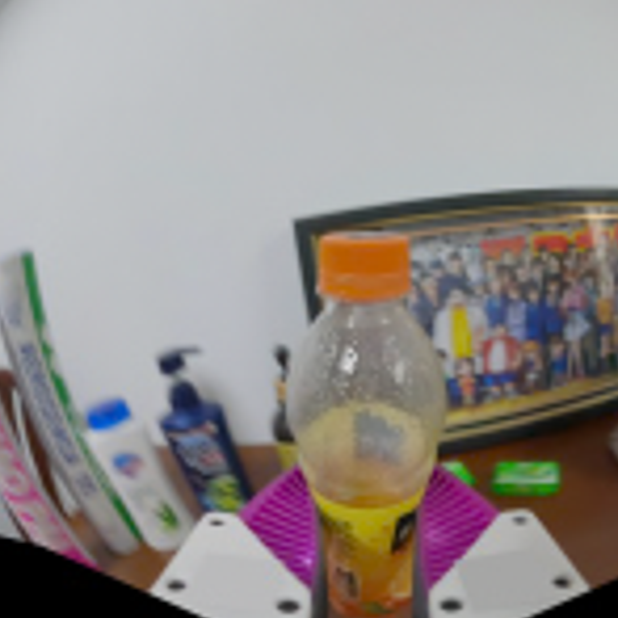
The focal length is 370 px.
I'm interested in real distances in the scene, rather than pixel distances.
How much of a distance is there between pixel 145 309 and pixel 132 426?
0.293 metres

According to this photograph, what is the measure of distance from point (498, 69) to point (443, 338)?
44.0cm

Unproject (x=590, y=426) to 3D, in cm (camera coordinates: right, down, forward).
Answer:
(41.9, 18.1, 41.4)

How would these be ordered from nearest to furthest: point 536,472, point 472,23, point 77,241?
point 536,472
point 472,23
point 77,241

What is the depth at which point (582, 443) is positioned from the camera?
1.275 ft

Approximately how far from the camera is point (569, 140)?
0.431 meters

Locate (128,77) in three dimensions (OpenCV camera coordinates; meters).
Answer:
(-0.369, -0.436, 0.527)

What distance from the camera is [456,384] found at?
1.523ft

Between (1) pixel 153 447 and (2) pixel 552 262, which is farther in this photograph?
(2) pixel 552 262

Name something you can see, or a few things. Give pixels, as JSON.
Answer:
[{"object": "orange-capped bottle", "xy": [367, 418]}]

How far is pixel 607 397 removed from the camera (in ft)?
1.348

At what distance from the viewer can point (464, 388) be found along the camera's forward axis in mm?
462

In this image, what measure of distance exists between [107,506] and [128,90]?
2.221 feet

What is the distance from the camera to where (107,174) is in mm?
570

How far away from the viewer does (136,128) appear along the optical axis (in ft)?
1.783

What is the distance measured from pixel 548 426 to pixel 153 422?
70.1cm

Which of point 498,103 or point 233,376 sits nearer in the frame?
point 498,103

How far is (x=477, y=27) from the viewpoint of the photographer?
1.371ft
